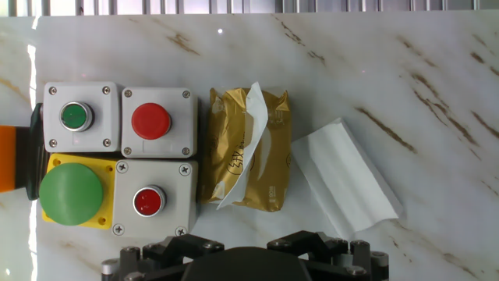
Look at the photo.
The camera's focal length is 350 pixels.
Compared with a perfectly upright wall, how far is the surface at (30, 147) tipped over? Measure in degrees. 63
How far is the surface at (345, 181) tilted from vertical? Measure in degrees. 72
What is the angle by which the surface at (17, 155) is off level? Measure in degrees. 82
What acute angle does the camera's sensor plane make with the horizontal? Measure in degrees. 1
